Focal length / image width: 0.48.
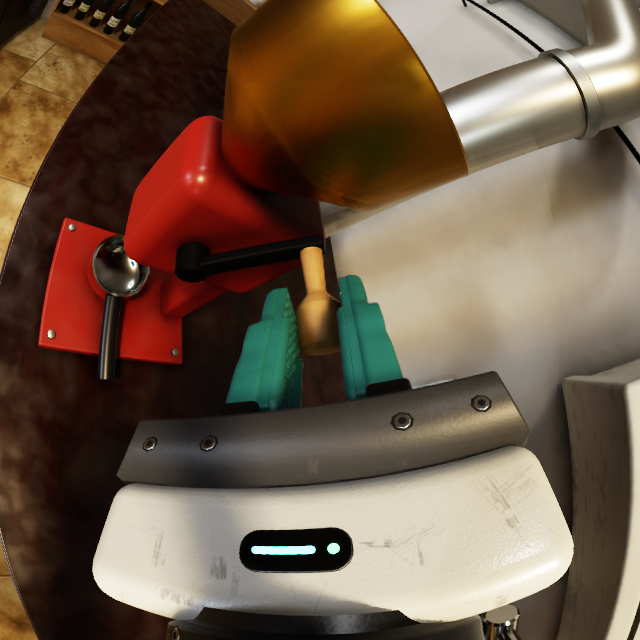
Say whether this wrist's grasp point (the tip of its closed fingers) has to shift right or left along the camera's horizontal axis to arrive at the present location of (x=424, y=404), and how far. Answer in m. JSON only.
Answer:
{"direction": "right", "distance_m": 0.023}

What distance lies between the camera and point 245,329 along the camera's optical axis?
1.427 feet

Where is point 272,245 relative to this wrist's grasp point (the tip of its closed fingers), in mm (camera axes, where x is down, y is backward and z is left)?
(-33, -6, 25)

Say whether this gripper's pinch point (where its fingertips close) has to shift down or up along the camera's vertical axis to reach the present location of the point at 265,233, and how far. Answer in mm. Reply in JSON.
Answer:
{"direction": "up", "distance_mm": 44}

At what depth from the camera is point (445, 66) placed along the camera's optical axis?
623 millimetres

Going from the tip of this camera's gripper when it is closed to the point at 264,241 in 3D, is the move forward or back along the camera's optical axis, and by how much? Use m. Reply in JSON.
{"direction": "forward", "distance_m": 0.027}

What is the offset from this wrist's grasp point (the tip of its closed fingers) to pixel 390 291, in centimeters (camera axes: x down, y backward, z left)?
(-5.4, -48.6, -15.1)

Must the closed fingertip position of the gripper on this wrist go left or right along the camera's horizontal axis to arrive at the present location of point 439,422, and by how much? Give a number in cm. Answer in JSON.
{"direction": "right", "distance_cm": 2.5}

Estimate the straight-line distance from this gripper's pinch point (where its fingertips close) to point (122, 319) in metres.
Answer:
0.236

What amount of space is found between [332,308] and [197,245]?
0.283ft

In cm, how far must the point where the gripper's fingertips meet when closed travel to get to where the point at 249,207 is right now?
6.5

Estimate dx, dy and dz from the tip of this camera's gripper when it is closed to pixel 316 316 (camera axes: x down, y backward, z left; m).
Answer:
(0.005, 0.012, 0.001)

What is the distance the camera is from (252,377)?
94 mm

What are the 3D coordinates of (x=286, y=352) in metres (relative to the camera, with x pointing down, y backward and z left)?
(0.012, -0.108, 0.012)

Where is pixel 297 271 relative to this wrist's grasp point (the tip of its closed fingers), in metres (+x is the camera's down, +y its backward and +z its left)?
(-0.087, -0.435, 0.043)

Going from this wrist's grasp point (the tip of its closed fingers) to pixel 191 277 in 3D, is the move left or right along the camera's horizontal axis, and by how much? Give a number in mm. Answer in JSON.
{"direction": "left", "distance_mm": 74}

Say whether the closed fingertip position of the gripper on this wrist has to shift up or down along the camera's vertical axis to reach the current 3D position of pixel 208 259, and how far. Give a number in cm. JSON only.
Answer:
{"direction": "up", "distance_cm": 2.7}

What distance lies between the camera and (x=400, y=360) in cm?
60.1
